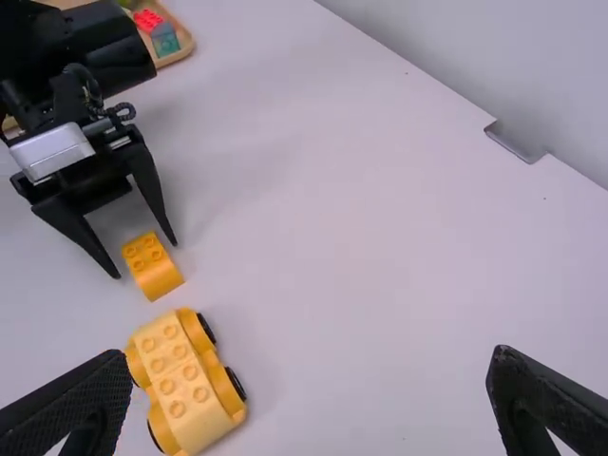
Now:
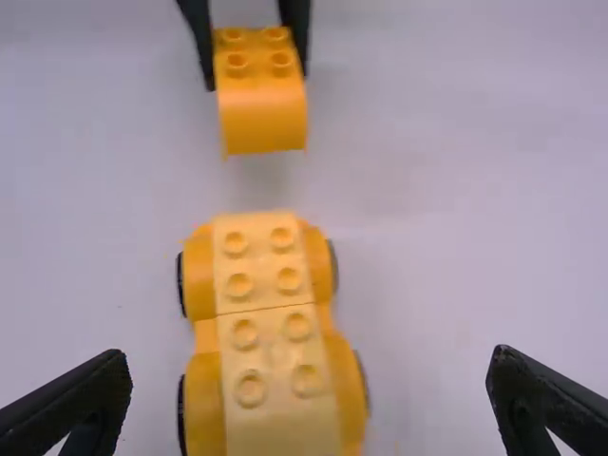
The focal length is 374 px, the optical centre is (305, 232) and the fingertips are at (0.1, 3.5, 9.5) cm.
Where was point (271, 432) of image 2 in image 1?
[192, 423]
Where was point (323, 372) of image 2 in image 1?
[207, 387]
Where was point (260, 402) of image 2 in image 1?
[183, 412]
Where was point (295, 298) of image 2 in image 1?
[185, 358]
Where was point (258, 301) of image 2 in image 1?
[168, 368]
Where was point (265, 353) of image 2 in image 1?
[178, 391]
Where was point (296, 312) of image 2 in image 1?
[187, 365]
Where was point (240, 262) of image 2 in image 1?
[153, 352]
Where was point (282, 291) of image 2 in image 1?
[177, 358]
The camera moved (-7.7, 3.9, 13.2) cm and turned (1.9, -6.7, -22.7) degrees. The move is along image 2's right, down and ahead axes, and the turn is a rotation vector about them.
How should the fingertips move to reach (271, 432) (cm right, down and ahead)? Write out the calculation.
Match in image 1: (192, 423)
Lens distortion: small
Corrected for the turn = (192, 423) rotated by (-1.9, 6.7, 22.7) degrees = (171, 382)
Disparity in x = 171 - 271 = -100 px
Pixels from centre = 171 - 305 = -134 px
Depth = (focal length · move right - pixels from centre · move ahead) / disparity = (374 · (-7.7) - (-134) · 13.2) / (-100) = (-2879.8 - (-1768.8)) / (-100) = -1111 / (-100) = 11.1 cm
Right of the camera = (x - centre x) · depth / focal length = (271 - 305) · 11.1 / 374 = -1.0 cm
Down from the camera = (y - centre y) · depth / focal length = (432 - 232) · 11.1 / 374 = 5.9 cm
Offset = (right, down, depth) - fingertips = (-1.0, 5.9, 11.1) - (0.1, 3.5, 9.5) = (-1.1, 2.4, 1.6) cm
Would the fingertips close on that exact spot? no
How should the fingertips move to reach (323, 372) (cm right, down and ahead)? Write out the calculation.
Match in image 1: (207, 387)
Lens distortion: small
Corrected for the turn = (207, 387) rotated by (-1.9, 6.7, 22.7) degrees = (198, 355)
Disparity in x = 198 - 323 = -125 px
Pixels from centre = 198 - 305 = -107 px
Depth = (focal length · move right - pixels from centre · move ahead) / disparity = (374 · (-7.7) - (-107) · 13.2) / (-125) = (-2879.8 - (-1412.4)) / (-125) = -1467.4 / (-125) = 11.7 cm
Right of the camera = (x - centre x) · depth / focal length = (323 - 305) · 11.7 / 374 = 0.6 cm
Down from the camera = (y - centre y) · depth / focal length = (372 - 232) · 11.7 / 374 = 4.4 cm
Offset = (right, down, depth) - fingertips = (0.6, 4.4, 11.7) - (0.1, 3.5, 9.5) = (0.5, 0.9, 2.2) cm
Would the fingertips close on that exact spot? no
